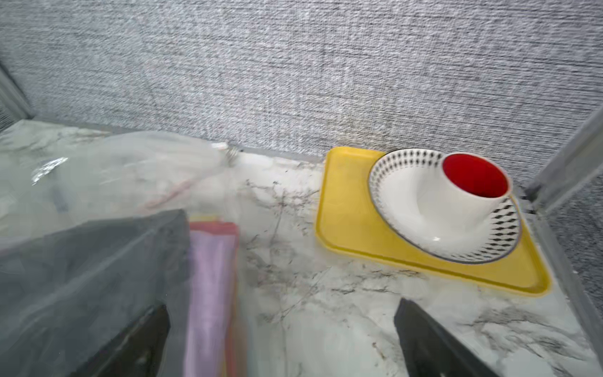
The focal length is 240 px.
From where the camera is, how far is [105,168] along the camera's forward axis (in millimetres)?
472

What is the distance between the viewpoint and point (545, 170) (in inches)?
16.02

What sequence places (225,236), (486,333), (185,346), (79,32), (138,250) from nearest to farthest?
(185,346), (138,250), (225,236), (486,333), (79,32)

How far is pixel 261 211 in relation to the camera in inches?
16.29

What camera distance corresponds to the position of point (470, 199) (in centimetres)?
31.3

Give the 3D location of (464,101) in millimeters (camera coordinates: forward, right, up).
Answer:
(367, 237, 120)

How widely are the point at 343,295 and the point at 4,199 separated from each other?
25.13 inches

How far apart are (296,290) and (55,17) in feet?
2.05

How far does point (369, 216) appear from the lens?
15.87 inches

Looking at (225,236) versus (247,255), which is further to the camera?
(247,255)

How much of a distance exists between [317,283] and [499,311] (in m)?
0.22

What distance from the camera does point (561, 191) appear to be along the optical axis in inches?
15.28

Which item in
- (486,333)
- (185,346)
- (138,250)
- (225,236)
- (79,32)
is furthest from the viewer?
(79,32)

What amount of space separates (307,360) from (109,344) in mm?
259

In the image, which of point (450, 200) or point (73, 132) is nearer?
point (450, 200)

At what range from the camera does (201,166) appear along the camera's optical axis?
0.48 metres

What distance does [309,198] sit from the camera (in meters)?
0.43

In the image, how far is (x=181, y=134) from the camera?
510 mm

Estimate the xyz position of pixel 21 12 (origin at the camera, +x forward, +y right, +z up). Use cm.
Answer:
(40.7, -54.1, 31.5)

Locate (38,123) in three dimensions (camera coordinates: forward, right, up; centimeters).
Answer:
(57.2, -69.9, 16.1)

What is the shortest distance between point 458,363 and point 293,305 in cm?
26.8

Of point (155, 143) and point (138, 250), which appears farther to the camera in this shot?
point (155, 143)

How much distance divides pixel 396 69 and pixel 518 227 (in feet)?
0.83
